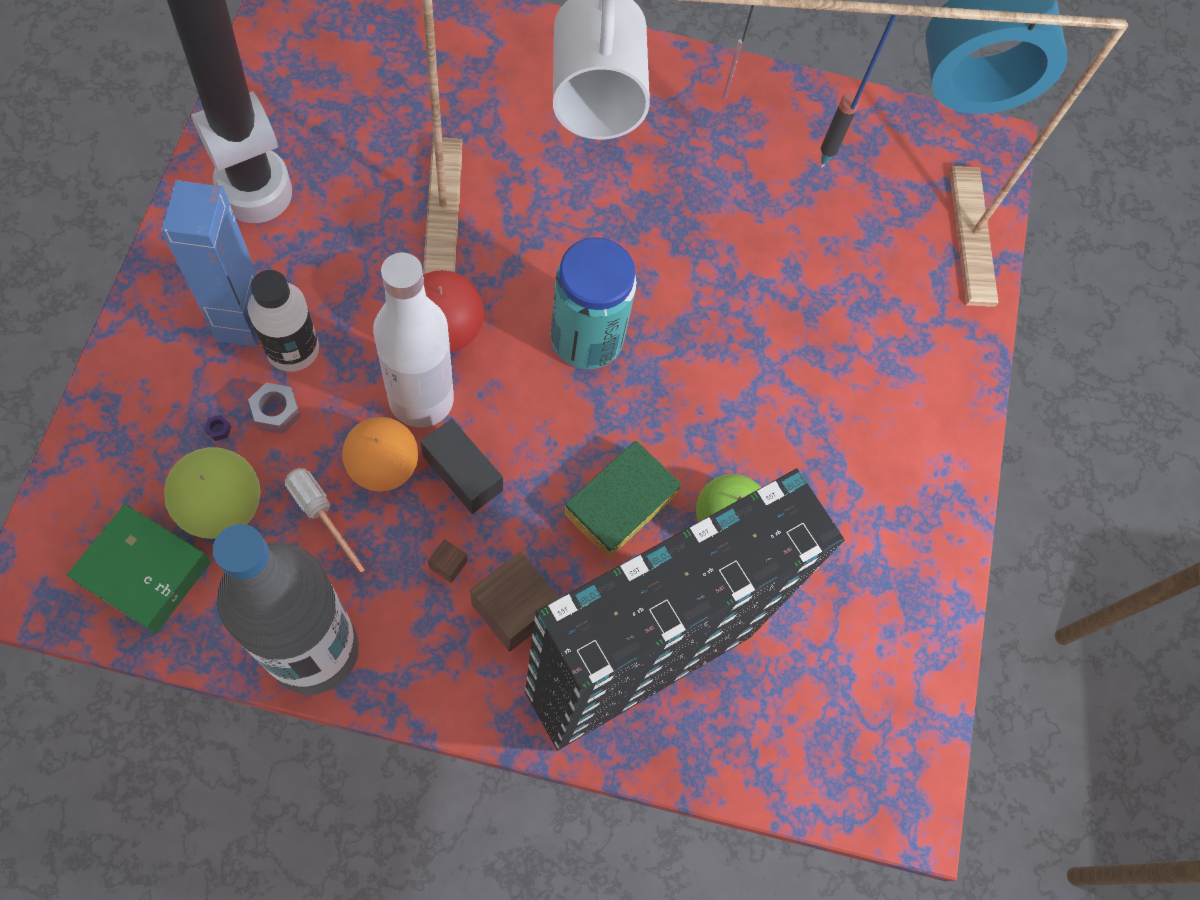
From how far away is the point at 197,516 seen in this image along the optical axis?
37.01 inches

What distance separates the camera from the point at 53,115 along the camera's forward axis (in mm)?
2138

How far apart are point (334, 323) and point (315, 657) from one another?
0.362 metres

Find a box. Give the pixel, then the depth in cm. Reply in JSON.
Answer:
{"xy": [139, 568], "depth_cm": 95.2}

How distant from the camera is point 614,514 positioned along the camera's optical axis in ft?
3.292

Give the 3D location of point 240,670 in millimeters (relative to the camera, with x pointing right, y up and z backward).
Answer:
(-300, -184, -957)

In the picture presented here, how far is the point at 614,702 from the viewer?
851 millimetres

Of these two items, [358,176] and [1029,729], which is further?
[1029,729]

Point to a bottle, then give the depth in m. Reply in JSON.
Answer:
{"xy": [284, 611], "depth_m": 0.760}

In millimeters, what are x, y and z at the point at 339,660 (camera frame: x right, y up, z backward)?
(-205, -166, -904)

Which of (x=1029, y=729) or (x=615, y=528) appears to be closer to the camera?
(x=615, y=528)

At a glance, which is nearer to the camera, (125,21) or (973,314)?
(973,314)

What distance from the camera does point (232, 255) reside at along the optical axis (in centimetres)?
95.3

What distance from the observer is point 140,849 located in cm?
169.2

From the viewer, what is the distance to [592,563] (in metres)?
1.016

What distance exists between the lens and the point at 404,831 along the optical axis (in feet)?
5.682

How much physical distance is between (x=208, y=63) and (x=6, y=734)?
1.266 metres

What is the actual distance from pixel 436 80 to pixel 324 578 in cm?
42.7

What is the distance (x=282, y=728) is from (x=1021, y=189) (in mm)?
1299
